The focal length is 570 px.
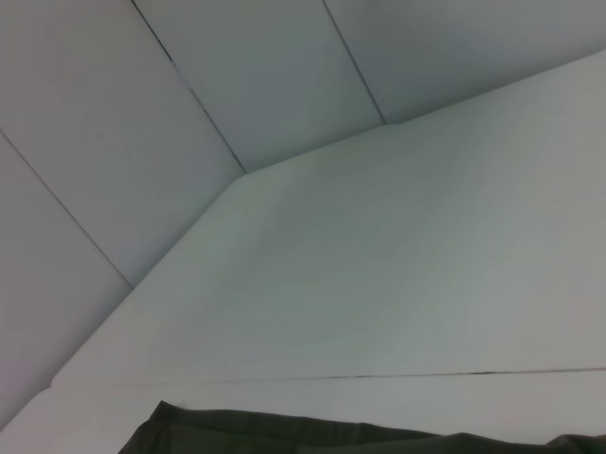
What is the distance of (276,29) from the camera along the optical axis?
3.282ft

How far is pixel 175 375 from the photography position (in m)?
0.68

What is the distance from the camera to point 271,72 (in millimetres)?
1065

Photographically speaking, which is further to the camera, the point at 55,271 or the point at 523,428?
the point at 55,271

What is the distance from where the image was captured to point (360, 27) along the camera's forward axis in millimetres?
925

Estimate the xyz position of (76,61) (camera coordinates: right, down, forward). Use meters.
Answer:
(-0.404, -0.293, 1.008)

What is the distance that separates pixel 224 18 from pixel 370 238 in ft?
1.84

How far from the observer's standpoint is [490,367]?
0.43 metres

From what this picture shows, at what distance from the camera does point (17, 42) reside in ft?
3.06

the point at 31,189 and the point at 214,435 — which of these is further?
the point at 31,189

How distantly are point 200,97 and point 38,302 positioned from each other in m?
0.52

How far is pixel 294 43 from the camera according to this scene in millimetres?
1002

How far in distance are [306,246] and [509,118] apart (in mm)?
321

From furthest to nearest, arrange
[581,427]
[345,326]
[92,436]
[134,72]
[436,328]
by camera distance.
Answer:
[134,72]
[92,436]
[345,326]
[436,328]
[581,427]

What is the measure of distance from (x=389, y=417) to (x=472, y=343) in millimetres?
89

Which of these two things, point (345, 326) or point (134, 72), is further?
point (134, 72)

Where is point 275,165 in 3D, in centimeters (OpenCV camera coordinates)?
(-6.9, -13.6, 119.8)

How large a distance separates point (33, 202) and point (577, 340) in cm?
82.8

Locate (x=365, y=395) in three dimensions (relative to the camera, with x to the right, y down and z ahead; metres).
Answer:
(0.047, 0.138, 0.477)

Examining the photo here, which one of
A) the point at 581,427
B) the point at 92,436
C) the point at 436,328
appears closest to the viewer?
the point at 581,427

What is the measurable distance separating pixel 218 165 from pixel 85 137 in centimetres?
29.7

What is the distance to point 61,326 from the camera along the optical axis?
94.0 cm

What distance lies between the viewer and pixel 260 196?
107.2cm
